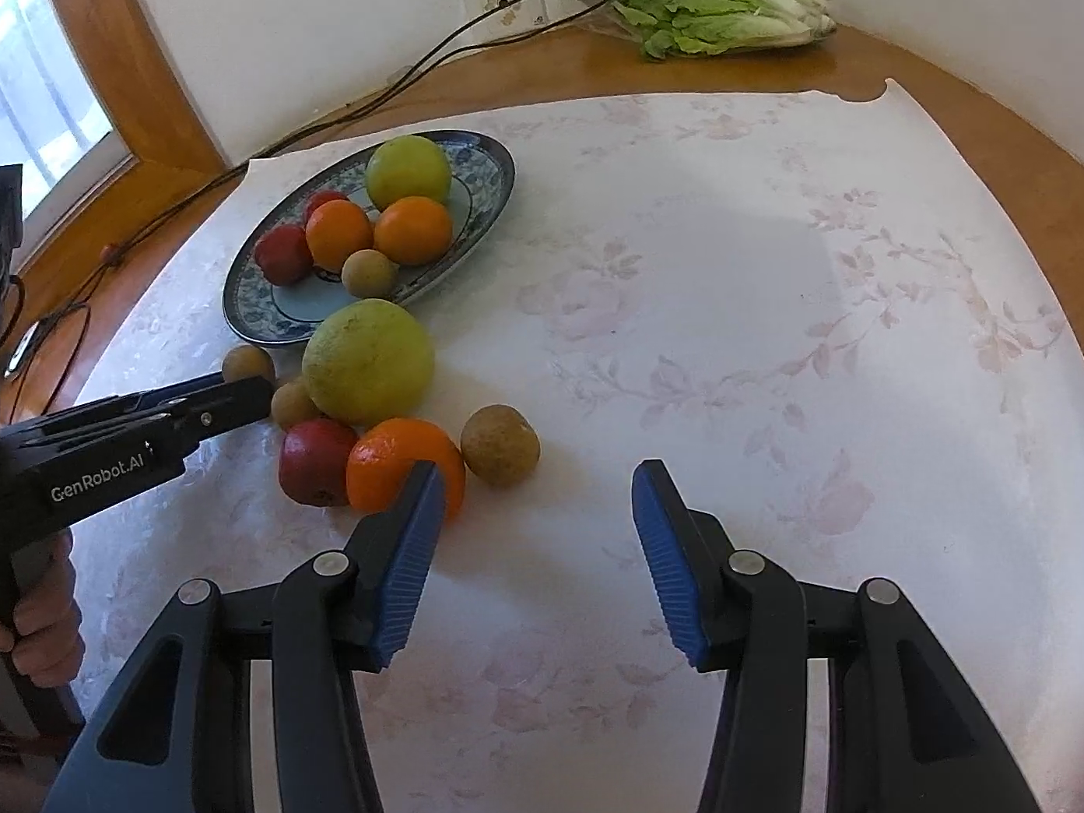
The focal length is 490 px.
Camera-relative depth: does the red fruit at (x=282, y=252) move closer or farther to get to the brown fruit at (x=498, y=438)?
closer
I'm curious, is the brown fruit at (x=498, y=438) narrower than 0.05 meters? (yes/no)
yes
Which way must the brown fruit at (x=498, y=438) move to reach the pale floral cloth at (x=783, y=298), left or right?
right
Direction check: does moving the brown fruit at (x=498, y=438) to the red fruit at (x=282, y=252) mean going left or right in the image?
left
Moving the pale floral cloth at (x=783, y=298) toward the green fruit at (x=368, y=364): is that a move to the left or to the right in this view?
left
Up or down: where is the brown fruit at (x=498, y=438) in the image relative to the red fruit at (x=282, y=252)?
down
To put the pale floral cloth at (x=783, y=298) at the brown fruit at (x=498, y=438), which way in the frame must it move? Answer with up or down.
down
